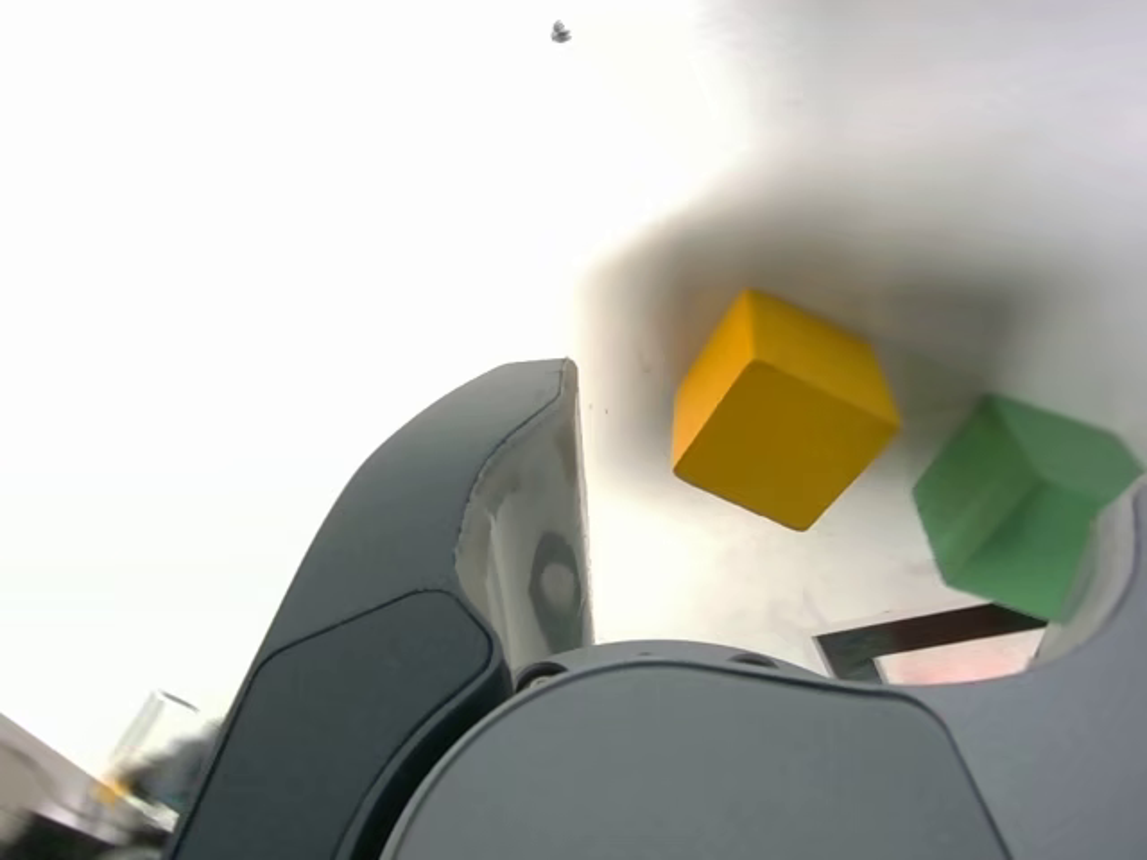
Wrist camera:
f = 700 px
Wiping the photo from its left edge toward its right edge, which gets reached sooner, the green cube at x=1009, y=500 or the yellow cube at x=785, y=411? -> the yellow cube
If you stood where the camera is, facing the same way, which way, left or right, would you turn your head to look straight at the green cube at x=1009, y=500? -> right
